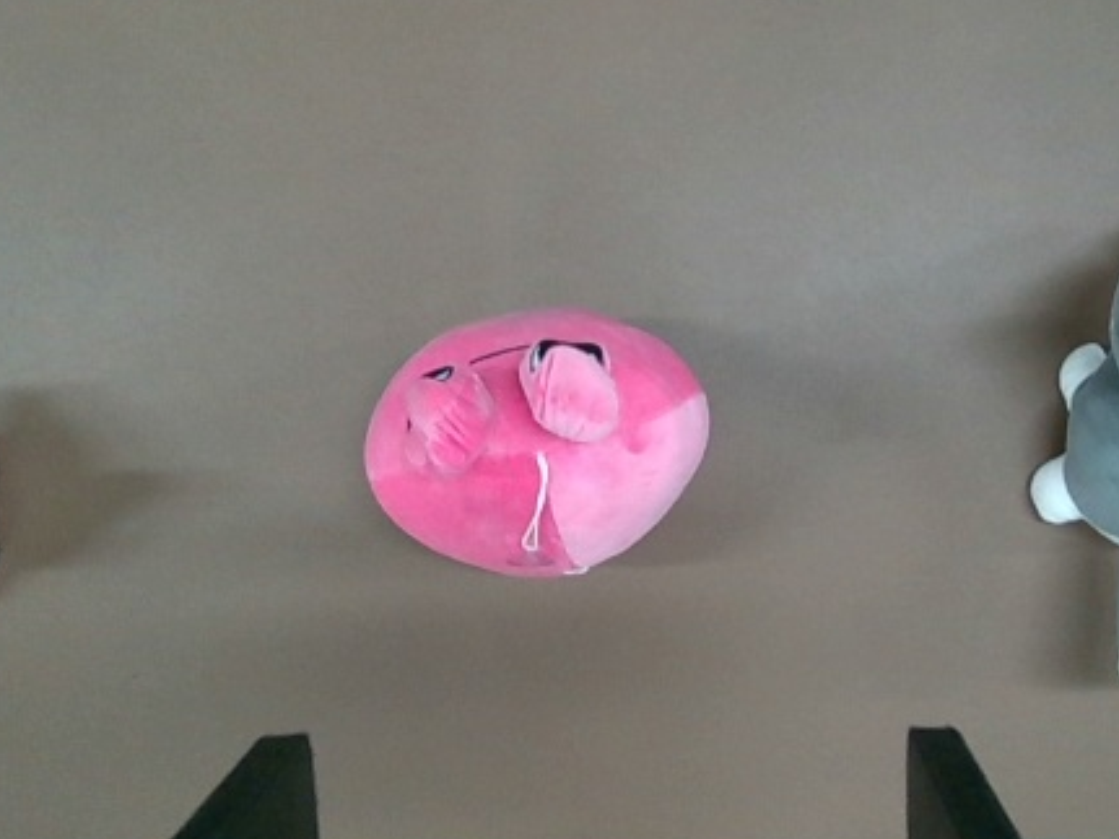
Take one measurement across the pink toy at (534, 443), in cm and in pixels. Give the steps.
True size ≈ 14.6 cm
Endpoints: (493, 569), (579, 310)
Size in pixels = √((579 - 493)² + (569 - 310)²) = 273 px
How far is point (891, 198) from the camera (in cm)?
63.1
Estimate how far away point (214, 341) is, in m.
0.647
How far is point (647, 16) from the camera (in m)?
0.632
